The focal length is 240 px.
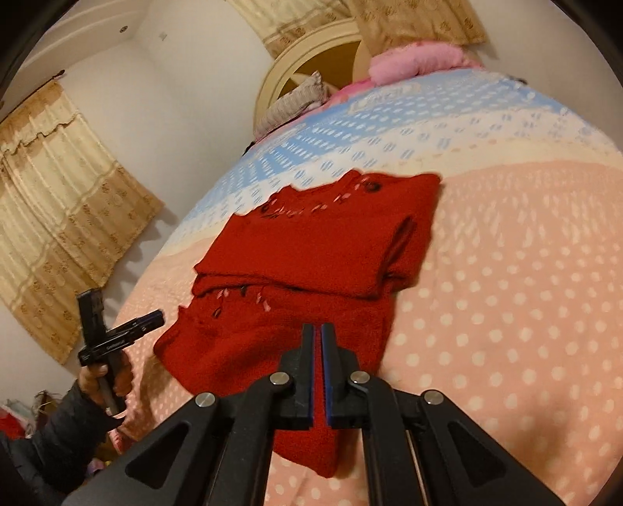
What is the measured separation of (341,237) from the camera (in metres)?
0.252

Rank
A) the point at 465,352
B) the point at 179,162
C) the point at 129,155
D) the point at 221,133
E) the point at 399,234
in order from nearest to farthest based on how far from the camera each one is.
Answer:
the point at 465,352, the point at 399,234, the point at 129,155, the point at 179,162, the point at 221,133

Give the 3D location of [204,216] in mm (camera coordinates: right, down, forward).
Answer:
(-399, -191, 800)

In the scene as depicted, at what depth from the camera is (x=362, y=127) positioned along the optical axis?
1.845 ft

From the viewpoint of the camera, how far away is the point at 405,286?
194mm

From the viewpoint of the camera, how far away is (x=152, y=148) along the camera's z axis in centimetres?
155.7

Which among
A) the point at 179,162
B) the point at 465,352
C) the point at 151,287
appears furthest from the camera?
the point at 179,162

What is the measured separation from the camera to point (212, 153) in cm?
207.2

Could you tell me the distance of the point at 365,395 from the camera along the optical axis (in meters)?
0.072

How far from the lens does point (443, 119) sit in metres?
0.368

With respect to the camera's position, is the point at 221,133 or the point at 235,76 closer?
the point at 235,76

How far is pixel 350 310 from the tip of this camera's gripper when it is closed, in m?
0.072

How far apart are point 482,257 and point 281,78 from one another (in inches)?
77.36

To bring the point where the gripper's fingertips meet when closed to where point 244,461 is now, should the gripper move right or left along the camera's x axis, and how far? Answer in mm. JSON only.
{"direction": "left", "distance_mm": 18}

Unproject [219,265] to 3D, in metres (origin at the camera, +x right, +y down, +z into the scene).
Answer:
(-0.148, -0.006, 0.357)

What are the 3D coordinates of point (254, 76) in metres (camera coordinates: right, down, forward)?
(-0.488, -1.593, 1.470)

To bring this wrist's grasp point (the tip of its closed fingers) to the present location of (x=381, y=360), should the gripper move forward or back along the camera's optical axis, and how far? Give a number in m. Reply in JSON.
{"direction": "forward", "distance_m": 0.033}

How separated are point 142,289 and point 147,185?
4.517 feet

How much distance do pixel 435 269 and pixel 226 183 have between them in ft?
3.600

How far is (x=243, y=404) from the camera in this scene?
2.55 inches

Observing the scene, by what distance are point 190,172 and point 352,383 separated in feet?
7.703

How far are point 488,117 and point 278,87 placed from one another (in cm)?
176.4

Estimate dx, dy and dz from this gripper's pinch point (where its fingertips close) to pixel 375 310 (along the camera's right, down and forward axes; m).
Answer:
(0.048, -0.003, 0.054)

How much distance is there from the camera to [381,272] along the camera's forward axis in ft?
0.617

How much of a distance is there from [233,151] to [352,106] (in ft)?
5.682

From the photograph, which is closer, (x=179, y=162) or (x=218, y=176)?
(x=179, y=162)
